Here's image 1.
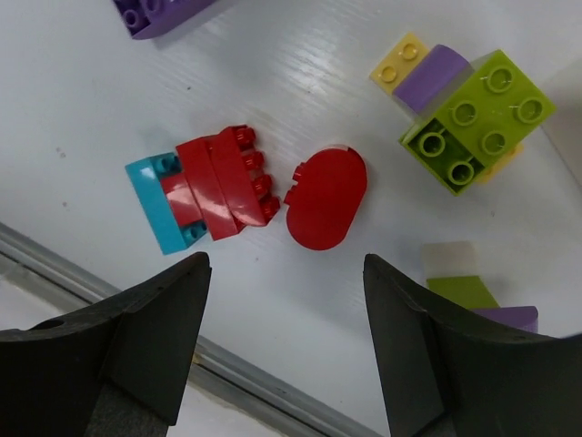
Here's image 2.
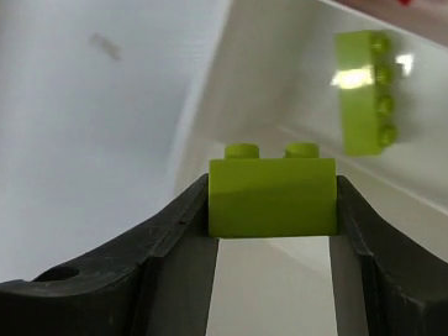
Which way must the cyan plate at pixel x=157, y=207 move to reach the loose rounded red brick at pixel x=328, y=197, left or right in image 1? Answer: Right.
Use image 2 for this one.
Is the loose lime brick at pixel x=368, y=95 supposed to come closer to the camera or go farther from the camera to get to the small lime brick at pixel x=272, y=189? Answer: Closer.
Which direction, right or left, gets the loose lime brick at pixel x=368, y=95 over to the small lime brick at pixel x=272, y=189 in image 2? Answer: Left.
